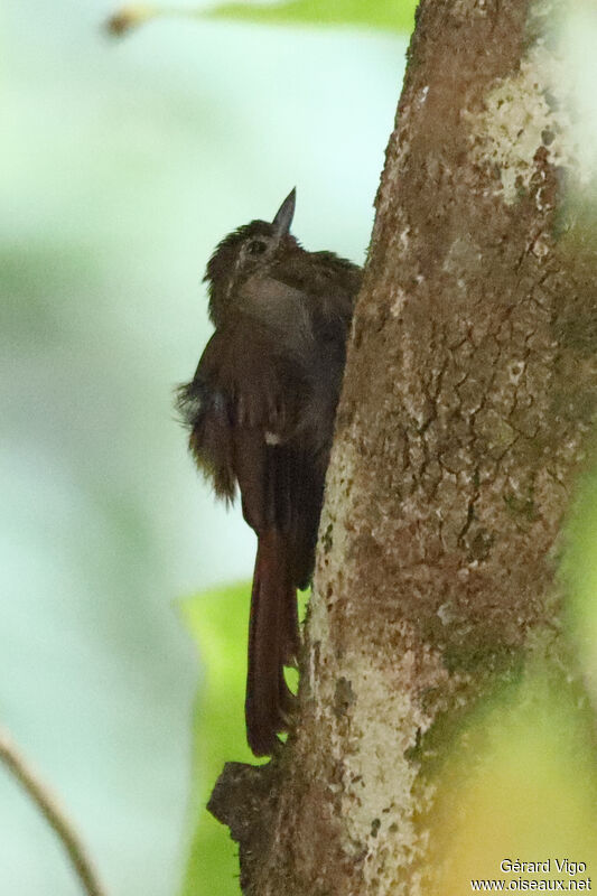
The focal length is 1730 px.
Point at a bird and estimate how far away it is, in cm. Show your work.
Location: (271, 426)
Opposite edges: (267, 753), (289, 193)
Size in the image = √((289 - 267)² + (753 - 193)²) = 560 px
Actual size ≈ 15.5 cm
Distance from the camera = focal length · actual size / size in the image = 1730 · 15.5 / 560 = 47.9 cm
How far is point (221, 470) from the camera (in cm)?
50.0
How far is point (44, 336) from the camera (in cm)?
63.5
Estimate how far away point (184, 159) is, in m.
0.65
